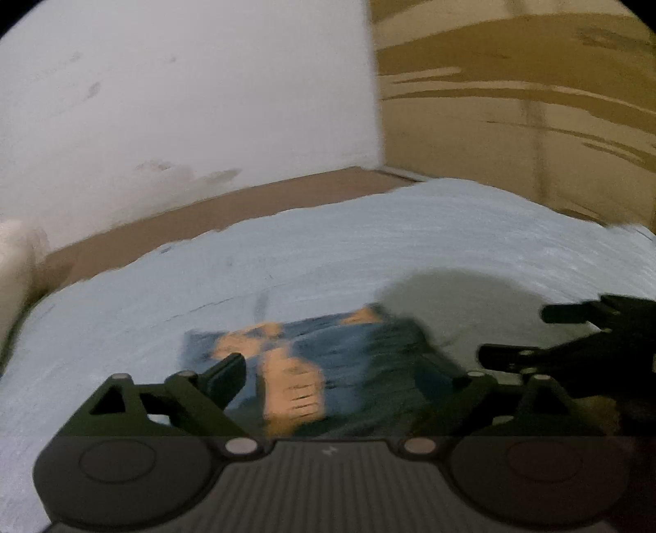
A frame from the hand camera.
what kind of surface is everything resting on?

a bed with a pale sheet

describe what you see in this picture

a black gripper is reaching toward a crumpled dark blue and orange piece of fabric on a pale sheet, with a white wall and a brown panel behind, and another black mechanical part at the right.

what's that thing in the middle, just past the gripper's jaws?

a crumpled blue and orange cloth

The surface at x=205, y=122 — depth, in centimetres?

115.6cm.

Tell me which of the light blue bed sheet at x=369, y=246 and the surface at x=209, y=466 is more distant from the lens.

The light blue bed sheet at x=369, y=246.

